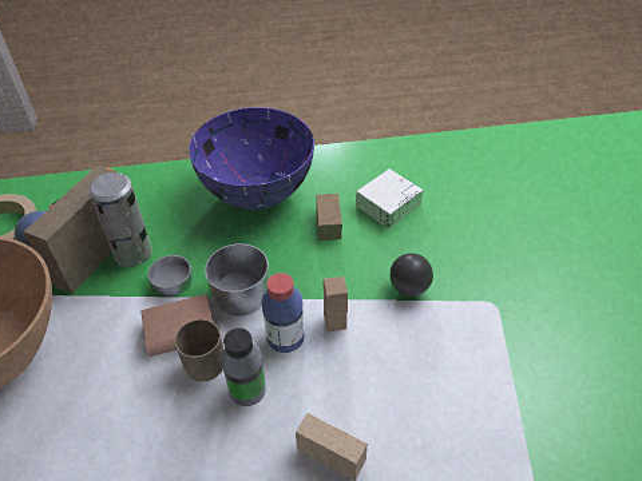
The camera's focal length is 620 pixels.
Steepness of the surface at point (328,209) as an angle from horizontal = 0°
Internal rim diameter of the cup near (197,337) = 4.9 centimeters
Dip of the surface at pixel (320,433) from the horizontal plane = 0°
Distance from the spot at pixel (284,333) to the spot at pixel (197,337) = 10.8 centimeters
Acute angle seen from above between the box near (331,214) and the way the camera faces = 3°
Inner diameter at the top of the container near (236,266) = 7.7 centimeters
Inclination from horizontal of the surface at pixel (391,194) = 0°
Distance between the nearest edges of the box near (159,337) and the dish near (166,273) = 2.9 centimeters
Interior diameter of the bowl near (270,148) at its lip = 17.7 centimeters
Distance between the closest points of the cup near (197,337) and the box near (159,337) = 0.6 centimeters
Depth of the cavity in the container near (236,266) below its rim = 4.9 centimeters
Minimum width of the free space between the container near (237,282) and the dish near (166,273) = 3.3 centimeters
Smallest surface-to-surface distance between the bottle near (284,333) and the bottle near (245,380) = 3.9 centimeters
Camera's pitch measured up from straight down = 43°
